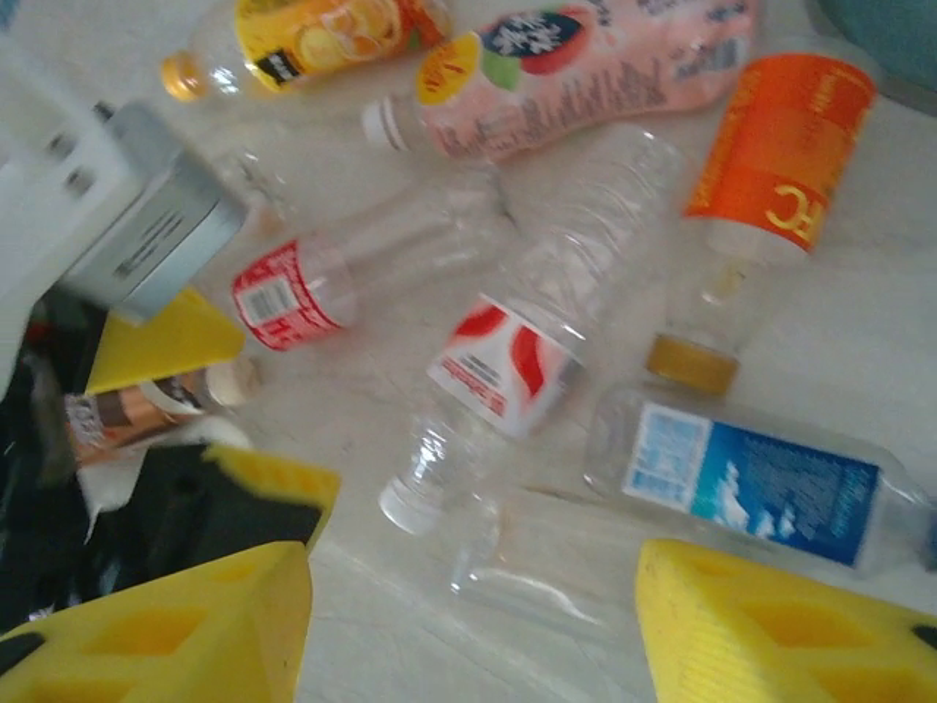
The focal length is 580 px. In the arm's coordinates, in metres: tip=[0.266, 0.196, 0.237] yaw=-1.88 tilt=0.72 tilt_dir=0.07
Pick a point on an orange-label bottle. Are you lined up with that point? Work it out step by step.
Orange-label bottle: at (795, 116)
Where the gripper would land if lowered vertically: (599, 499)
Error right in the picture ≈ 0.096 m
Error up in the picture ≈ 0.161 m
Picture right, in the arm's axes = (cos(yaw), sin(yaw)) = (cos(-1.88), sin(-1.88)) = (-0.304, -0.953)
Picture up, in the arm's axes = (-sin(yaw), cos(yaw)) = (0.953, -0.304)
Move = error right · picture right + error up · picture up = 0.096 · (-0.304, -0.953) + 0.161 · (0.953, -0.304) = (0.124, -0.140) m
New position = tip + move = (0.266, 0.196) + (0.124, -0.140) = (0.390, 0.056) m
Distance to move = √(0.124² + (-0.140)²) = 0.187 m
Lined up (within 0.02 m)? 0.187 ≥ 0.02, so no
